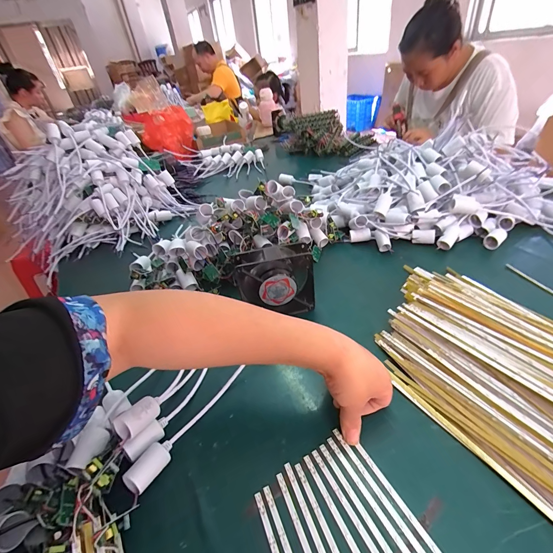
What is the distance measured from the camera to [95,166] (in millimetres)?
821

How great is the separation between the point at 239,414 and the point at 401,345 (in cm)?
24.0

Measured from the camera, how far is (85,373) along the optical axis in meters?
0.25

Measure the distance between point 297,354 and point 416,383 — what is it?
190 millimetres

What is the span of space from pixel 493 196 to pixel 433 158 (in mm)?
161

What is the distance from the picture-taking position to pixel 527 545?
256 mm

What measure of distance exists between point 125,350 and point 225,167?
41.70 inches

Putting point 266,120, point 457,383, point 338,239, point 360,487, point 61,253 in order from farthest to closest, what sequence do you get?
1. point 266,120
2. point 61,253
3. point 338,239
4. point 457,383
5. point 360,487

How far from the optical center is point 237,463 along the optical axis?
1.096 ft

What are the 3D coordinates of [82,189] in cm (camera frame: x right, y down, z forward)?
(-53.3, -23.8, 81.1)

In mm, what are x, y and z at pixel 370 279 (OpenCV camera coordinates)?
(183, 6, 576)

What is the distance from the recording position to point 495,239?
0.58m

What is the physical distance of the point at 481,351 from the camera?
14.61 inches

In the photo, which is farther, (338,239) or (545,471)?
(338,239)

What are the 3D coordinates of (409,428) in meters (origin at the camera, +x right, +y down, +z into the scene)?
(0.153, 0.176, 0.341)

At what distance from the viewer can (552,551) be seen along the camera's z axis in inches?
9.92

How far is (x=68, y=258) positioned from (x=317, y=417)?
777 mm

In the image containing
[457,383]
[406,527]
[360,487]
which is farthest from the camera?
[457,383]

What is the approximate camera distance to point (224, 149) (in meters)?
1.23

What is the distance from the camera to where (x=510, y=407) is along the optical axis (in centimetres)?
32.9

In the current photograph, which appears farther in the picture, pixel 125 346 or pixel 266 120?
pixel 266 120

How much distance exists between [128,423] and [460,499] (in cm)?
34.9

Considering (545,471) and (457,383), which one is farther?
(457,383)
